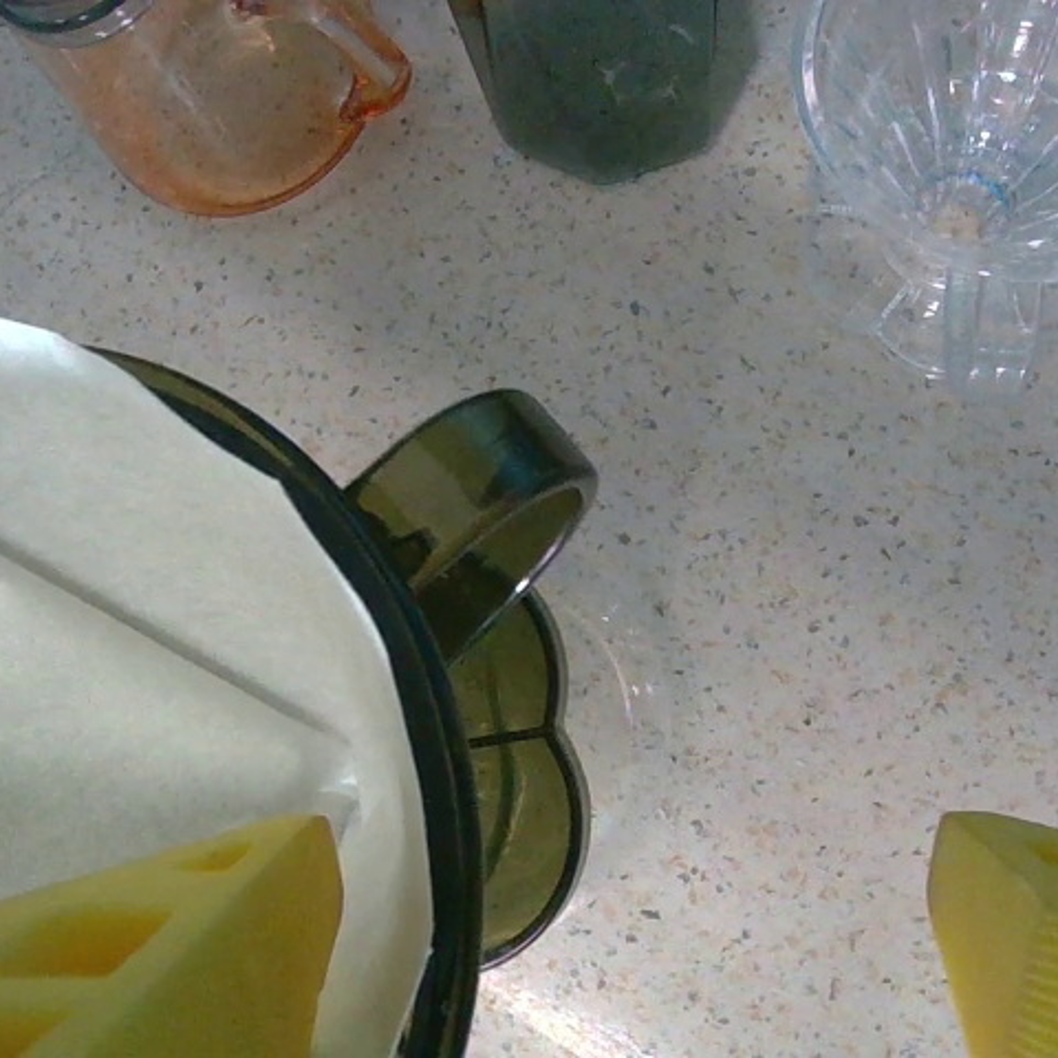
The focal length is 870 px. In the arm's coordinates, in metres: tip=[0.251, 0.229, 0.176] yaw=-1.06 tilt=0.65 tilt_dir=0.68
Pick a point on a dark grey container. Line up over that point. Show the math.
Dark grey container: at (607, 67)
Going straight down, the gripper lands at: (703, 753)
Gap right in the image ≈ -0.017 m
Gap up in the image ≈ 0.180 m
Image right, in the arm's axes = (cos(yaw), sin(yaw)) = (cos(-1.06), sin(-1.06)) = (0.489, -0.872)
Image up, in the arm's axes = (-sin(yaw), cos(yaw)) = (0.872, 0.489)
Move = gap right × image right + gap up × image up = -0.017 × (0.489, -0.872) + 0.180 × (0.872, 0.489) = (0.149, 0.103) m
Goal = tip + move = (0.251, 0.229) + (0.149, 0.103) = (0.400, 0.332) m
Distance to move = √(0.149² + 0.103²) = 0.181 m
Lined up already (within 0.02 m)? 0.181 ≥ 0.02, so no
